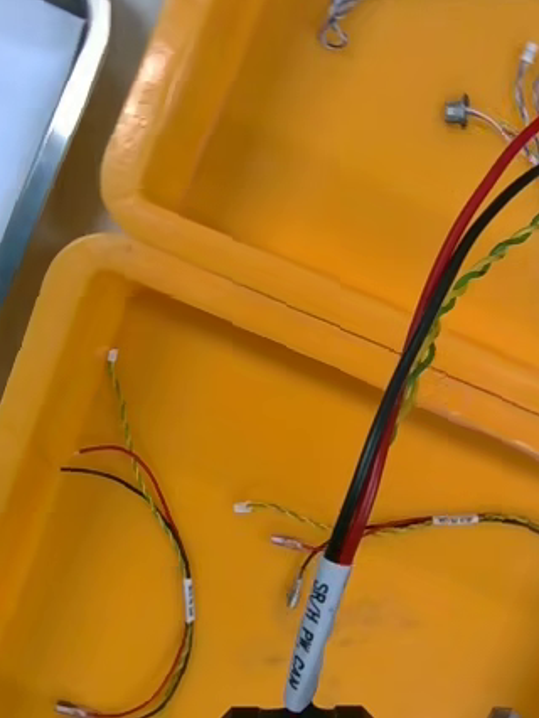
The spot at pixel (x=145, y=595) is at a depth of 13.6 in.
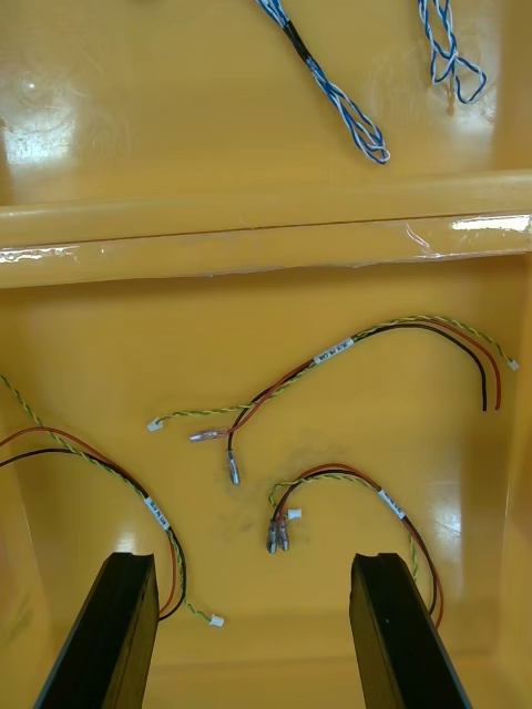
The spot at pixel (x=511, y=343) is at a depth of 9.6 in.
